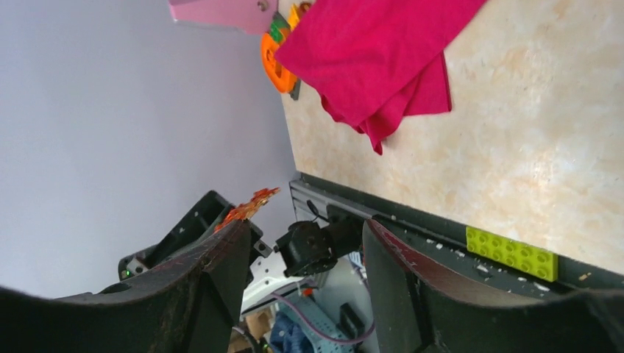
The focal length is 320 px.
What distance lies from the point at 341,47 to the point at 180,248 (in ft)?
1.048

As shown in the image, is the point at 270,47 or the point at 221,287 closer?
the point at 221,287

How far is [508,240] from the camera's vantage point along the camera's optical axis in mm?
334

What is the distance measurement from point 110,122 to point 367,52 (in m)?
0.551

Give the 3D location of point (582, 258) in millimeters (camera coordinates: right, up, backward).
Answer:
(233, -69, -271)

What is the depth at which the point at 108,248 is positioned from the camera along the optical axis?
687 mm

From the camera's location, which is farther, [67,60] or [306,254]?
[67,60]

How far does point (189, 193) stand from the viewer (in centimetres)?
74.8

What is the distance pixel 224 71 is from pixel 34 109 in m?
0.373

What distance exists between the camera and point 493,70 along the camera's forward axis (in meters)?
0.293

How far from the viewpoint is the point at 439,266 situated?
88 mm

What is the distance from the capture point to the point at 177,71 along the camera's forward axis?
0.696 meters

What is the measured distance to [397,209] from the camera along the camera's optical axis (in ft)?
1.643

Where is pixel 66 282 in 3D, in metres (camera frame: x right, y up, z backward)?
(-0.517, -0.218, -0.661)

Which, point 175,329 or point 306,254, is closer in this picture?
point 175,329

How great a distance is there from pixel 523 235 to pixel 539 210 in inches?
1.33

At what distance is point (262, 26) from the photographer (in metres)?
0.651
